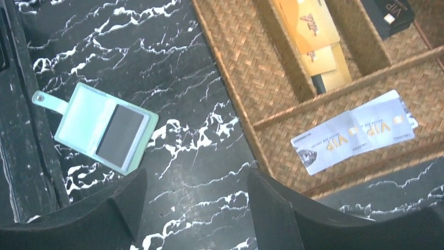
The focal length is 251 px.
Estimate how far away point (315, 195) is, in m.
0.273
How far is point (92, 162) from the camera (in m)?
0.400
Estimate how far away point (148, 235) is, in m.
0.370
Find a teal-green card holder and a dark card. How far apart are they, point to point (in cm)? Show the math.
Teal-green card holder: at (101, 126), depth ≈ 39.1 cm
Dark card: at (388, 11), depth ≈ 31.9 cm
Offset across the image ≈ 42.2 cm
Depth offset = 39.1 − 31.9 = 7.2 cm
Distance = √(offset across the image² + depth offset²) = √(42.2² + 7.2²) = 42.8 cm
